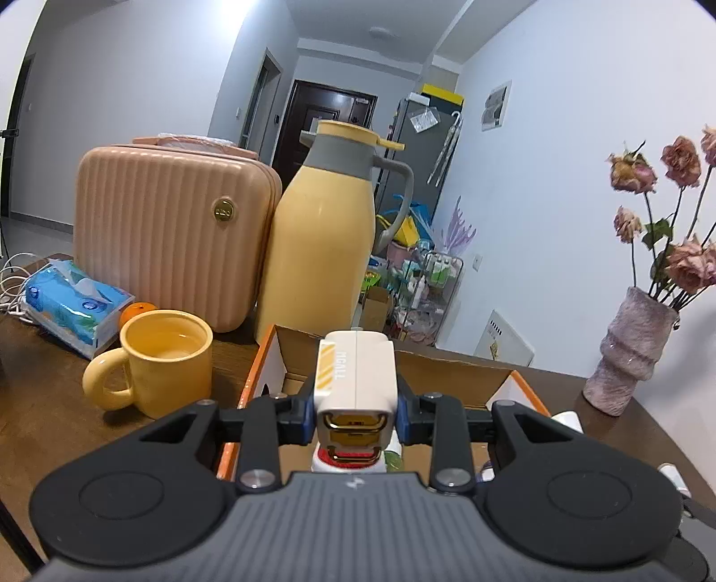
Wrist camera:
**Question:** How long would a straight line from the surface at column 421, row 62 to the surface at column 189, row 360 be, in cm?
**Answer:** Somewhere around 458.4 centimeters.

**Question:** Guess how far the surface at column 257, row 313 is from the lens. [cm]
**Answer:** 45.1 centimeters.

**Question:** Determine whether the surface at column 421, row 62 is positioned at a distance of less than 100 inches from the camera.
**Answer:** No.

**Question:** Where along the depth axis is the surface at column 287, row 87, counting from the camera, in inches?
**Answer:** It's 151.0 inches away.

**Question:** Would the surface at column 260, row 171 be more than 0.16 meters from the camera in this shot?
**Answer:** Yes.

